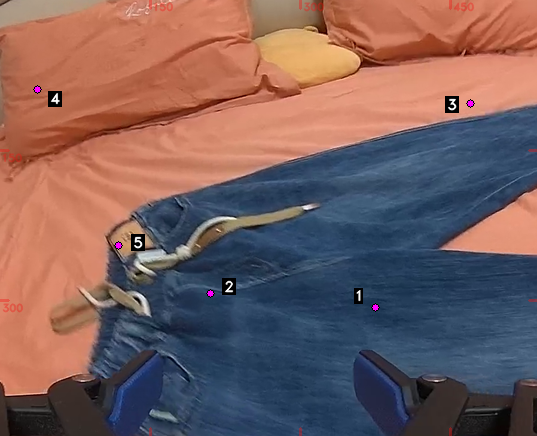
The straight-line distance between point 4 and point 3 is 91.3 cm.
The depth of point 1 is 43.9 cm.
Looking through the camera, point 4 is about 89.5 cm away.
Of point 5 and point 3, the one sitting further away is point 3.
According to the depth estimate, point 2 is 47.6 cm from the camera.
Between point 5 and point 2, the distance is 18.2 cm.
